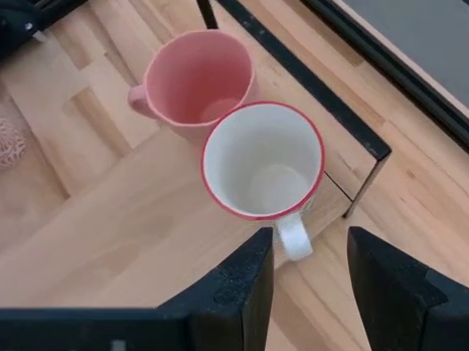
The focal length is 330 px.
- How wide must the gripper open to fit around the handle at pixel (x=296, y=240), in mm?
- 17 mm
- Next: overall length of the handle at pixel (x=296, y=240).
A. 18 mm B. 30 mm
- B
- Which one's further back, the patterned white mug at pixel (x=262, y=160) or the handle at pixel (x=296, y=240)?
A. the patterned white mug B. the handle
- A
